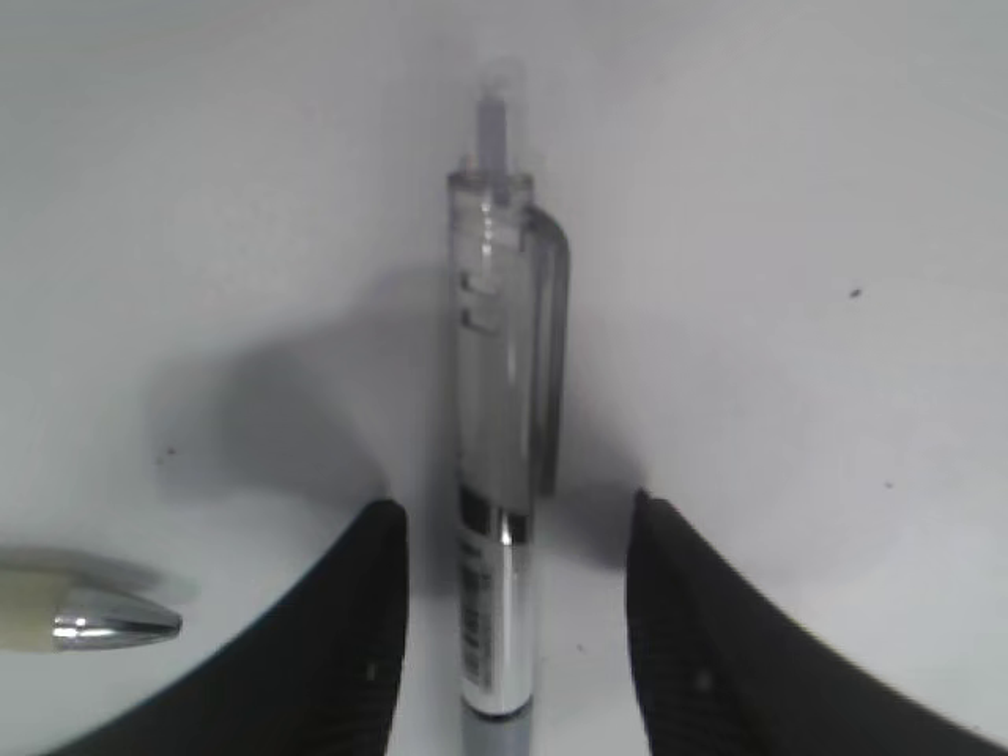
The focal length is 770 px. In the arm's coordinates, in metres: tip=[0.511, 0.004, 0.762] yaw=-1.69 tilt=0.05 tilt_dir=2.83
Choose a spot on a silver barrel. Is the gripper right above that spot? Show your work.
Silver barrel: at (501, 473)
Where the gripper would land: (519, 554)
Error right in the image ~ -0.003 m
Error up in the image ~ 0.019 m
Image right, in the arm's axes = (cos(yaw), sin(yaw)) = (cos(-1.69), sin(-1.69)) = (-0.119, -0.993)
Image up, in the arm's axes = (-sin(yaw), cos(yaw)) = (0.993, -0.119)
Move = error right * image right + error up * image up = -0.003 * (-0.119, -0.993) + 0.019 * (0.993, -0.119) = (0.019, 0.001) m
New position = tip + move = (0.511, 0.004) + (0.019, 0.001) = (0.530, 0.005) m
Length of the move = sqrt(0.019**2 + 0.001**2) = 0.019 m
Lined up (within 0.02 m)? 0.019 < 0.02, so yes
